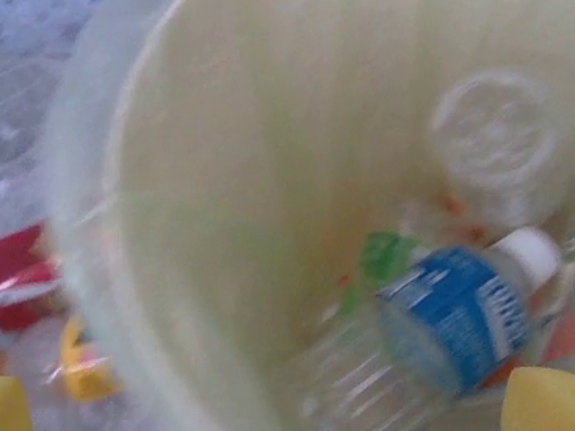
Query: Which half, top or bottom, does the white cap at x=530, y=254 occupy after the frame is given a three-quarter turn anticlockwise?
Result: bottom
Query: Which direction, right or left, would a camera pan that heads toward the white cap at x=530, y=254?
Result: right
